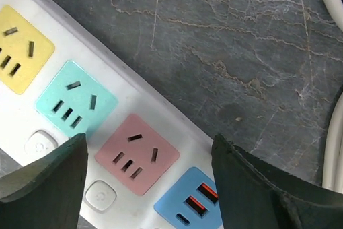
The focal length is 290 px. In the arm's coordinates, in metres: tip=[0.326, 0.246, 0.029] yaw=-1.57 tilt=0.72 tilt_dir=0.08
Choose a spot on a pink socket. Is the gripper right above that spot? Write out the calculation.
Pink socket: at (136, 154)
Where the gripper would land: (149, 138)
Offset right in the image ≈ -0.007 m
Offset up in the image ≈ -0.009 m
Image right, in the arm's axes = (cos(yaw), sin(yaw)) = (cos(-1.57), sin(-1.57)) = (0.001, -1.000)
Image up, in the arm's axes = (-sin(yaw), cos(yaw)) = (1.000, 0.001)
Move = offset right × image right + offset up × image up = -0.007 × (0.001, -1.000) + (-0.009) × (1.000, 0.001) = (-0.009, 0.007) m
Target = tip + move = (0.326, 0.246) + (-0.009, 0.007) = (0.317, 0.253) m
Length of the move = √((-0.009)² + 0.007²) = 0.011 m
Lined up (within 0.02 m)? 0.011 < 0.02, so yes
